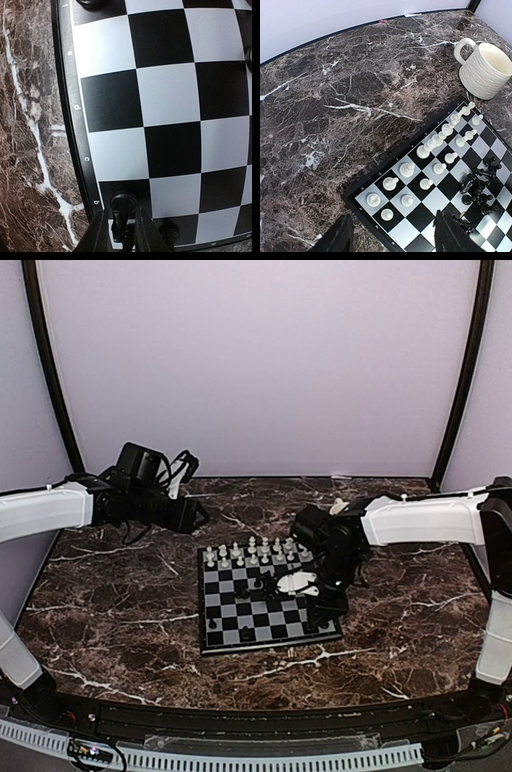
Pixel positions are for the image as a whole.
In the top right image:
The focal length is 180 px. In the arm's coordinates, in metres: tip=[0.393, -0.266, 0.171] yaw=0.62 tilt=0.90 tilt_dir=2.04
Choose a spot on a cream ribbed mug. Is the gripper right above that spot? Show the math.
Cream ribbed mug: at (486, 68)
Where the gripper would land: (373, 216)
Gap right in the picture ≈ 0.193 m
Gap up in the picture ≈ 0.233 m
Picture right, in the arm's axes = (cos(yaw), sin(yaw)) = (cos(0.62), sin(0.62)) = (0.814, 0.581)
Picture up, in the arm's axes = (-sin(yaw), cos(yaw)) = (-0.581, 0.814)
Move = gap right × picture right + gap up × picture up = 0.193 × (0.814, 0.581) + 0.233 × (-0.581, 0.814) = (0.022, 0.302) m
New position = tip + move = (0.393, -0.266) + (0.022, 0.302) = (0.415, 0.036) m
Length of the move = √(0.022² + 0.302²) = 0.303 m
Lined up (within 0.02 m)? 0.303 ≥ 0.02, so no
